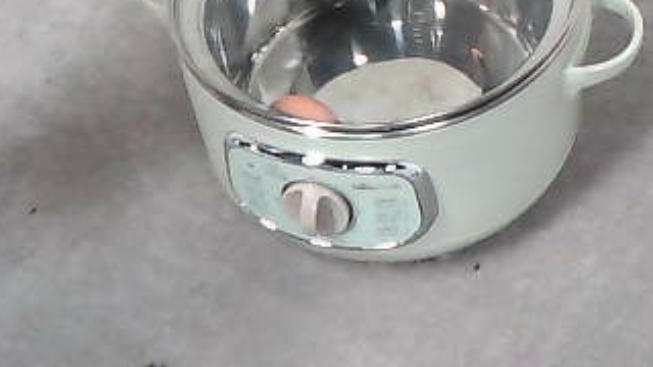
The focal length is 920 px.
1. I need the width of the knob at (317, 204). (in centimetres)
3.6 centimetres
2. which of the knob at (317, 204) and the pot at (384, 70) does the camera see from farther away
the pot
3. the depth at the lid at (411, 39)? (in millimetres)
639 millimetres
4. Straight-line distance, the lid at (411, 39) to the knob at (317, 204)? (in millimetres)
194 millimetres
